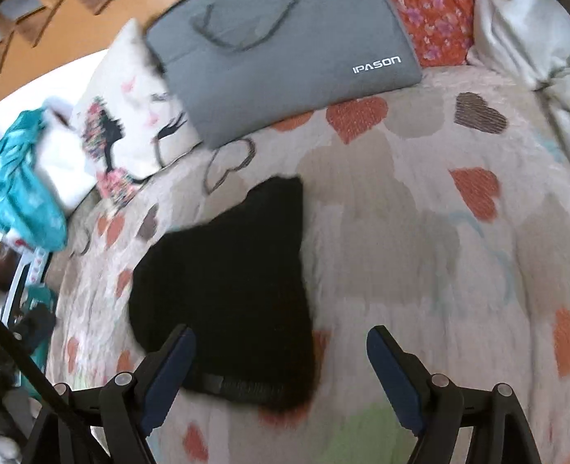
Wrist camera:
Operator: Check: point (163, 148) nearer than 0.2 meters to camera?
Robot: nope
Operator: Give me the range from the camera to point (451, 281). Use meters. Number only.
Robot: 0.165
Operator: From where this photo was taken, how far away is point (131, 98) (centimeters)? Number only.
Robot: 37.0
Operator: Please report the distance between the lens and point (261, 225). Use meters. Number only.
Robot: 0.218
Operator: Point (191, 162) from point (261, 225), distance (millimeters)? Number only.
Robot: 299
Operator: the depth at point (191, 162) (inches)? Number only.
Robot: 17.3
